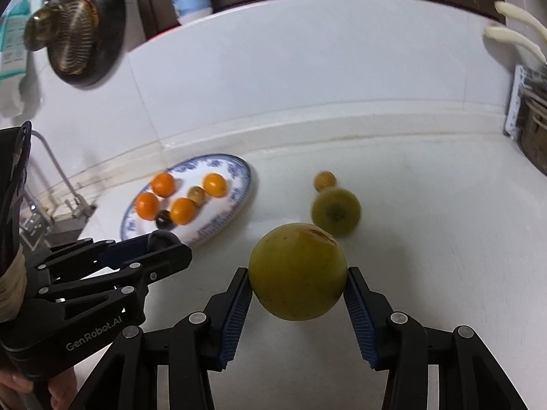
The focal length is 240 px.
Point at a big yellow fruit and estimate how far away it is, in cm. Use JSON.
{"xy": [297, 266], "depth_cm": 9.5}
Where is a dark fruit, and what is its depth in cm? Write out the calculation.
Pixel: (335, 210)
Endpoints: (316, 197), (357, 224)
Apparent span = √((357 - 316)² + (224 - 197)²) = 49 px
Actual span ≈ 4.5 cm
Depth = focal length × actual span / apparent span = 240 × 4.5 / 49 = 22.0 cm
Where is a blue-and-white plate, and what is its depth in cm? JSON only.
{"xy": [218, 212], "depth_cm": 27.8}
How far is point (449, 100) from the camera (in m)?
0.334
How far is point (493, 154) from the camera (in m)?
0.304
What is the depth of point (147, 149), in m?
0.385
